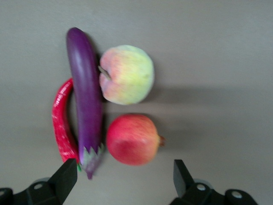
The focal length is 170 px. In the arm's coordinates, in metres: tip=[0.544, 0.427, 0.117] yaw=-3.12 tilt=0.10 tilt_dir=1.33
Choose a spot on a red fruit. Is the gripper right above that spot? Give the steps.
Red fruit: at (133, 139)
Spot straight below the gripper: (130, 139)
Error right in the image ~ 0.004 m
Error up in the image ~ 0.000 m
Image right, in the arm's axes = (cos(yaw), sin(yaw)) = (cos(-3.12), sin(-3.12)) = (-1.000, -0.022)
Image up, in the arm's axes = (-sin(yaw), cos(yaw)) = (0.022, -1.000)
Move = error right * image right + error up * image up = 0.004 * (-1.000, -0.022) + 0.000 * (0.022, -1.000) = (-0.004, 0.000) m
Goal = tip + move = (0.544, 0.427) + (-0.004, 0.000) = (0.540, 0.427) m
Distance to move = sqrt((-0.004)**2 + 0.000**2) = 0.004 m
Lined up (within 0.02 m)? 0.004 < 0.02, so yes
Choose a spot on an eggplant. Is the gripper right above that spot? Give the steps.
Eggplant: at (85, 98)
Spot straight below the gripper: (130, 139)
Error right in the image ~ -0.065 m
Error up in the image ~ 0.050 m
Image right, in the arm's axes = (cos(yaw), sin(yaw)) = (cos(-3.12), sin(-3.12)) = (-1.000, -0.022)
Image up, in the arm's axes = (-sin(yaw), cos(yaw)) = (0.022, -1.000)
Move = error right * image right + error up * image up = -0.065 * (-1.000, -0.022) + 0.050 * (0.022, -1.000) = (0.066, -0.049) m
Goal = tip + move = (0.544, 0.427) + (0.066, -0.049) = (0.610, 0.378) m
Distance to move = sqrt(0.066**2 + (-0.049)**2) = 0.082 m
Lined up (within 0.02 m)? 0.082 >= 0.02, so no
